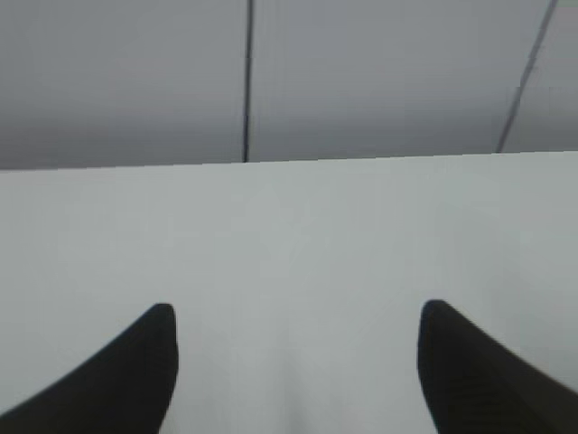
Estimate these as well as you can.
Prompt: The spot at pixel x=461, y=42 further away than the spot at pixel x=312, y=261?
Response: yes

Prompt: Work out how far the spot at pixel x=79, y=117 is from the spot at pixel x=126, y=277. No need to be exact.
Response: That's roughly 30 centimetres.

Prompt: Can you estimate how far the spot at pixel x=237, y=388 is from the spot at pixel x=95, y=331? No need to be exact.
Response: About 10 centimetres.

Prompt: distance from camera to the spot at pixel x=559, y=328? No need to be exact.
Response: The depth is 32 centimetres.

